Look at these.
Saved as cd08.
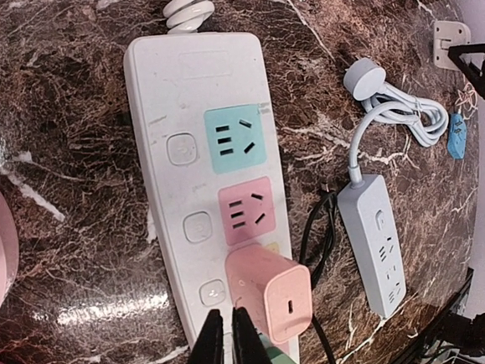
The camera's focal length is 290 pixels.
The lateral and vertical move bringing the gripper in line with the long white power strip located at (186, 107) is 2.1 cm left and 5.6 cm up.
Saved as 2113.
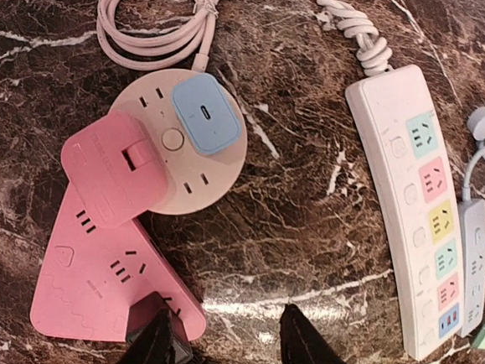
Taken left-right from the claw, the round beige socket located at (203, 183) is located 1.5 cm left.
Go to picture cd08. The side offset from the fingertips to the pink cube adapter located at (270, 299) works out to 2.0 cm right.
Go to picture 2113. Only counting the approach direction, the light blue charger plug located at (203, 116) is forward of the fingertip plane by 8.6 cm.
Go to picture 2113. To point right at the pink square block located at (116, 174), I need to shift 6.8 cm left and 1.4 cm up.
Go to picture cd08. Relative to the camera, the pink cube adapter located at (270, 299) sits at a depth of 12.0 cm.
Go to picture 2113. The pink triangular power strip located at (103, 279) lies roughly 12.2 cm from the fingertips.
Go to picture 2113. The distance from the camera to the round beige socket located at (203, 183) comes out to 19.1 cm.
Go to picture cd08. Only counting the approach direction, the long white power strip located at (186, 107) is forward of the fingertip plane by 7.9 cm.
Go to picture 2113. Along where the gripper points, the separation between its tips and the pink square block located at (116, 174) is 9.0 cm.
